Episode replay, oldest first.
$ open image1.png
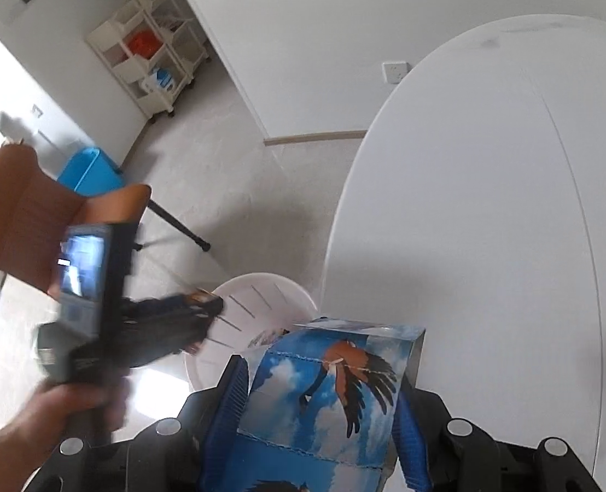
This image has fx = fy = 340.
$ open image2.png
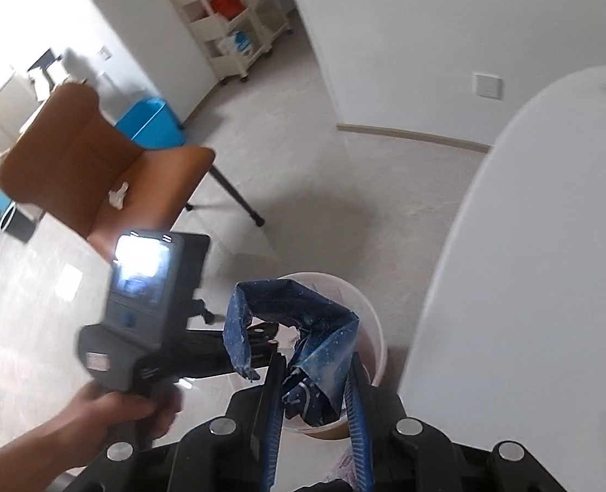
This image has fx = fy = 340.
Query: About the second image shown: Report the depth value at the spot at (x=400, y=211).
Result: 117.0cm, roughly.
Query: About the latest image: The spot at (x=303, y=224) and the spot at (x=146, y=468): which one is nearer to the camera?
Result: The spot at (x=146, y=468) sits closer.
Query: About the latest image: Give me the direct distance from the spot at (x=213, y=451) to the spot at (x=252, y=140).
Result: It comes to 169.9cm.
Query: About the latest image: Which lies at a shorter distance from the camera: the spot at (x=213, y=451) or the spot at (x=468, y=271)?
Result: The spot at (x=213, y=451) is the nearer one.
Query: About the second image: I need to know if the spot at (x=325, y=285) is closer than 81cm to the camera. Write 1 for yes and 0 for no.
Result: 1
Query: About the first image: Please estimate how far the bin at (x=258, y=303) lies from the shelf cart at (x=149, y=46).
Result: The distance is about 197.0cm.
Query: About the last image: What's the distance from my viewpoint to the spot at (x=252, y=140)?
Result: About 164.2cm from the camera.
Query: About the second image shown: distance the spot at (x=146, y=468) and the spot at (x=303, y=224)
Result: Around 122.1cm.
